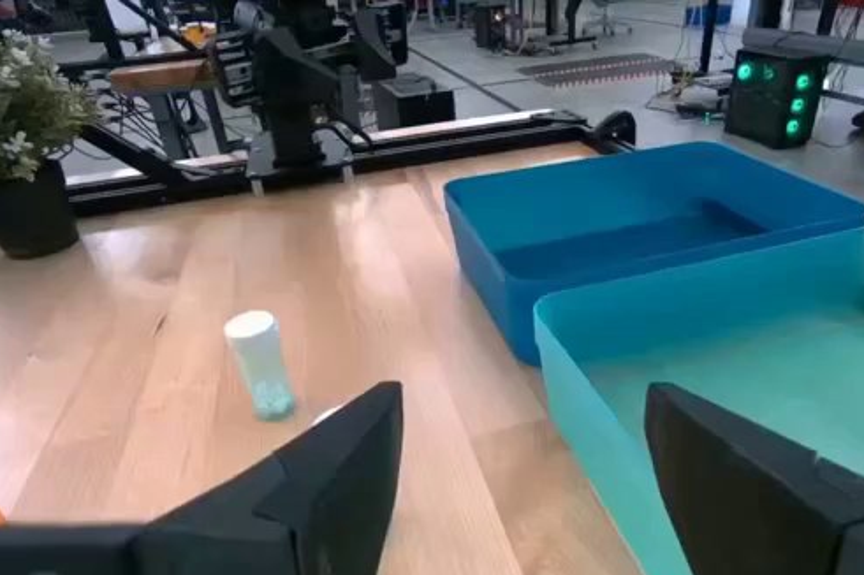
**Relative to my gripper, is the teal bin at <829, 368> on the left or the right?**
right

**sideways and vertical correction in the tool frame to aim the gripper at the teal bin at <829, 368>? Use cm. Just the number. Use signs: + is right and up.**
[20.2, -9.4]

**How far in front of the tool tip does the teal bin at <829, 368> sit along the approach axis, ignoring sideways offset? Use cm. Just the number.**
20.9

